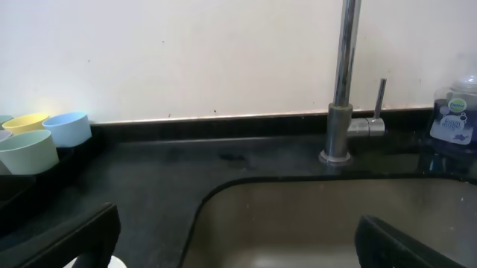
If the image were flipped only top to bottom, which side of the faucet would the mint cup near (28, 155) be on, left or right?
a) right
b) left
Answer:
b
A list of the two items meant to run from left to right was accidentally written right to left. Which item heads that mistaken list, the faucet or the mint cup?
a) the mint cup
b) the faucet
Answer:
b
